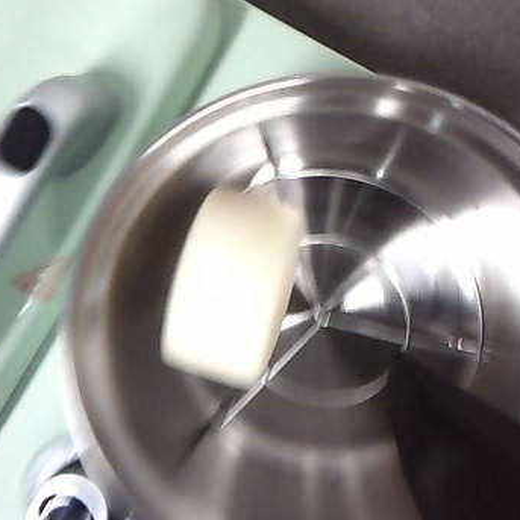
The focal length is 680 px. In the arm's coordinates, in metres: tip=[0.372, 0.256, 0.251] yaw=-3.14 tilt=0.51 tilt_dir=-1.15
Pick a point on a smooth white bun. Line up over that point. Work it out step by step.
Smooth white bun: at (231, 284)
Spot straight below the gripper: (247, 338)
Offset right in the picture ≈ -0.004 m
Offset up in the picture ≈ 0.016 m
Picture right, in the arm's axes = (cos(yaw), sin(yaw)) = (cos(-3.14), sin(-3.14)) = (-1.000, -0.002)
Picture up, in the arm's axes = (-sin(yaw), cos(yaw)) = (0.002, -1.000)
Move = offset right * picture right + offset up * picture up = -0.004 * (-1.000, -0.002) + 0.016 * (0.002, -1.000) = (0.004, -0.016) m
Goal = tip + move = (0.372, 0.256) + (0.004, -0.016) = (0.376, 0.240) m
Distance to move = sqrt(0.004^2 + (-0.016)^2) = 0.016 m
Already lined up (within 0.02 m)? 0.016 < 0.02, so yes
